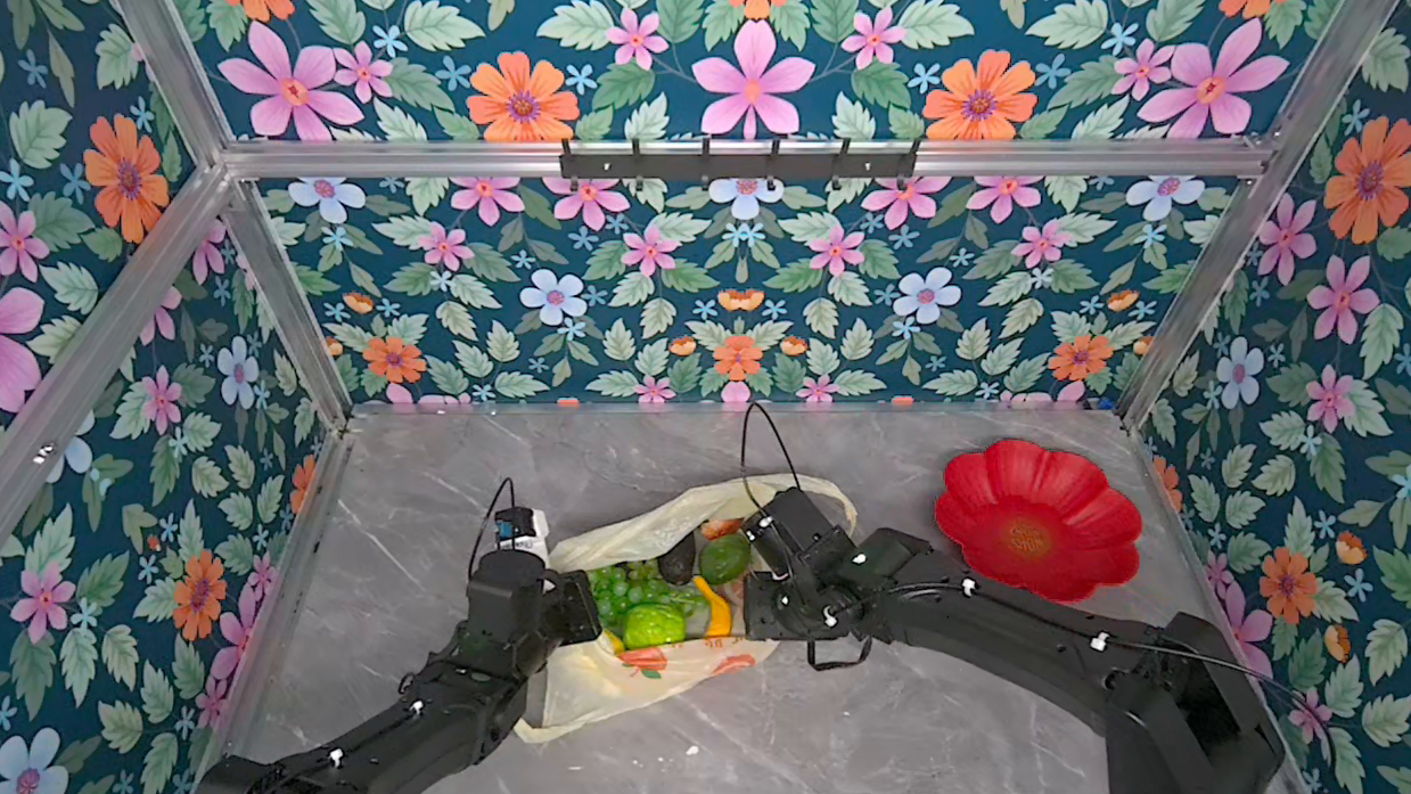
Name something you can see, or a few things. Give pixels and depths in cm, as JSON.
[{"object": "black hook rail", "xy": [706, 165], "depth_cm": 94.4}]
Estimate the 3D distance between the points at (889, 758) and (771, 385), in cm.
56.6
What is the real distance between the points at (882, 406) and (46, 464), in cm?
101.0
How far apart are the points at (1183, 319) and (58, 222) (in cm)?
127.8
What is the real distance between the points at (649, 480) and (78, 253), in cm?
67.2
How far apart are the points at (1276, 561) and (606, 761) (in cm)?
81.4
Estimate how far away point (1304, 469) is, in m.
0.934
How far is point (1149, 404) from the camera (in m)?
1.232
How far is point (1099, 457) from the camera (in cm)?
117.6
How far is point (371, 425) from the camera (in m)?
1.228
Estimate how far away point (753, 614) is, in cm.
80.2
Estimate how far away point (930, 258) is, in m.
1.081
